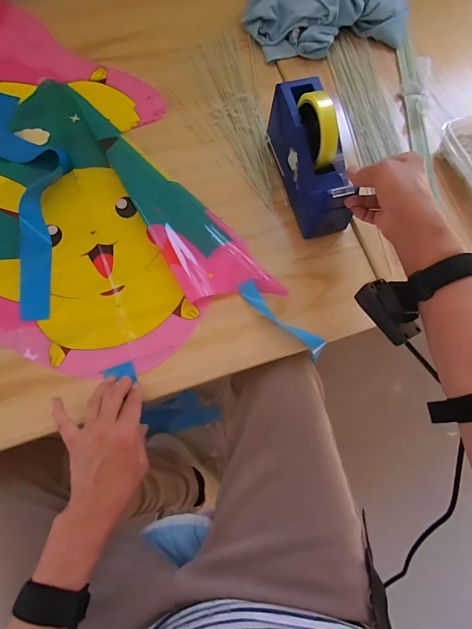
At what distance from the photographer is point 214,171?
21.22 inches

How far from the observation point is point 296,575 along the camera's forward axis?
0.36 m

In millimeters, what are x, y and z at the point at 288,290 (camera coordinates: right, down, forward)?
(75, -35, 491)

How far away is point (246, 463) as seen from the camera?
439 mm

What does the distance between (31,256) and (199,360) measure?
0.28 metres

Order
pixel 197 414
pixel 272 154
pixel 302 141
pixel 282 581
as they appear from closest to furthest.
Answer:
pixel 282 581 < pixel 302 141 < pixel 272 154 < pixel 197 414

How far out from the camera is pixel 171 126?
0.56m

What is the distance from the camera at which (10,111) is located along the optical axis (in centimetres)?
53.7

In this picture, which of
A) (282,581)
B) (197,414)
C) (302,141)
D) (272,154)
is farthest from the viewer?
(197,414)

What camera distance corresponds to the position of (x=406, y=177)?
0.33 m

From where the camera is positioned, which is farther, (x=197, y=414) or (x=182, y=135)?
(x=197, y=414)

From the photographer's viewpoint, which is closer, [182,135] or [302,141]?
[302,141]

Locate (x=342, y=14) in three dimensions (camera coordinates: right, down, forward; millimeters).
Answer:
(183, -515, 582)

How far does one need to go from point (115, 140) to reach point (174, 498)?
0.66m

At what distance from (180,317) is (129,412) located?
145 millimetres

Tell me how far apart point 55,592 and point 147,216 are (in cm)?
43.5

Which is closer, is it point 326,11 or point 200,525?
point 200,525

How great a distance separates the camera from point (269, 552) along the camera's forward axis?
0.38m

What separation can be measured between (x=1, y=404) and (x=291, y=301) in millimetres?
406

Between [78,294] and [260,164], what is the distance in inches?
13.41

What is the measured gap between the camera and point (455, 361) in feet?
0.93

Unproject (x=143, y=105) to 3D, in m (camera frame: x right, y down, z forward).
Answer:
(-0.156, -0.351, 0.571)

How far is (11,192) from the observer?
0.52m
